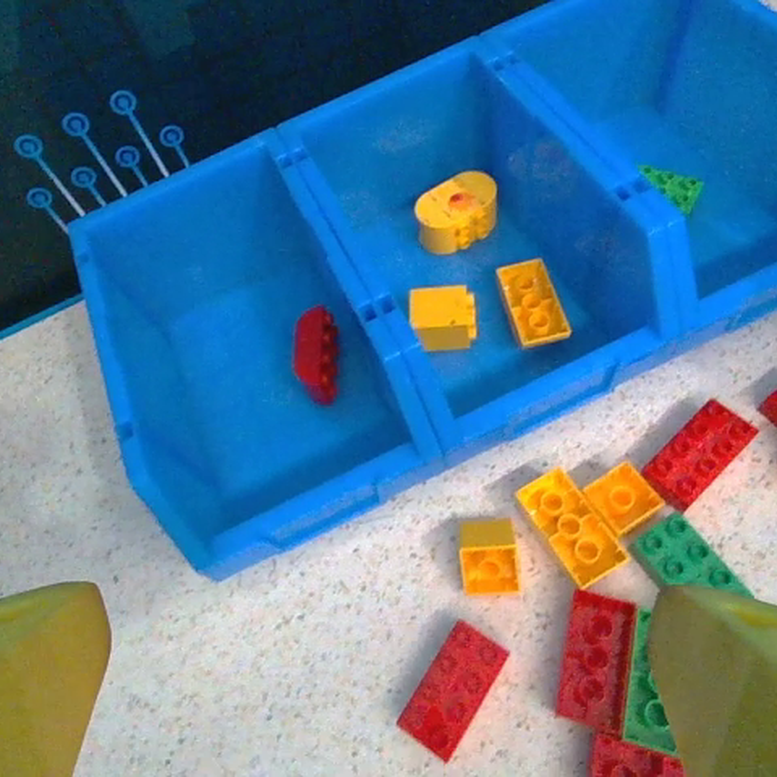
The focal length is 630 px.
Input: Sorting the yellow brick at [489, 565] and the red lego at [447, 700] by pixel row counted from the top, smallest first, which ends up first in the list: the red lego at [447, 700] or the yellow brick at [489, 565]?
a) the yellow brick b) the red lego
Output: a
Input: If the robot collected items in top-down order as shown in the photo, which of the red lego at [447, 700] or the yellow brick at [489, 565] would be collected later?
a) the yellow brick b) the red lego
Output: b
